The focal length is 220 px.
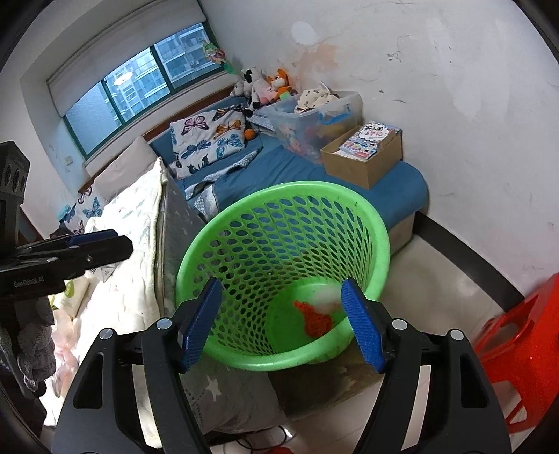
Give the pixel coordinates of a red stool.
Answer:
(517, 349)

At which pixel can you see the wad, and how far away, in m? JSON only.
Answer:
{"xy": [325, 295], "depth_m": 0.429}

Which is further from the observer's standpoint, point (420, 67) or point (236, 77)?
point (236, 77)

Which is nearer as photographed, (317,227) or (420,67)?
(317,227)

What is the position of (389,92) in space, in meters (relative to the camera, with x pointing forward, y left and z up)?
(0.598, -0.390, 0.483)

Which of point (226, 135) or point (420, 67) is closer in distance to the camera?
point (420, 67)

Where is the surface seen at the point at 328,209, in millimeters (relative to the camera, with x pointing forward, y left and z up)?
(319, -72, 24)

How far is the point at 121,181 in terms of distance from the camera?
4.329 ft

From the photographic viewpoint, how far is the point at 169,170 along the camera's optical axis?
1.526 m

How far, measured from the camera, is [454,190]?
0.558 meters

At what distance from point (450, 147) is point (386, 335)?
716 millimetres

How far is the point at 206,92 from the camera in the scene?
75.28 inches

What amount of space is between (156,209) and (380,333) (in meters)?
0.435

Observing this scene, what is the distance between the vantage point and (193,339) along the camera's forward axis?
7.2cm

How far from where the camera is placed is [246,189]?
93.6 cm

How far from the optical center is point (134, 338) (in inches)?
2.59

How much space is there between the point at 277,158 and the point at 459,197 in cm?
84.4

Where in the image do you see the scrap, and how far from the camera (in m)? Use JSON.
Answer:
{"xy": [314, 320], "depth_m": 0.377}

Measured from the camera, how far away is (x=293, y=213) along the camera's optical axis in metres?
0.360

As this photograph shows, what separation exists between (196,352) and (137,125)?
255.5 cm
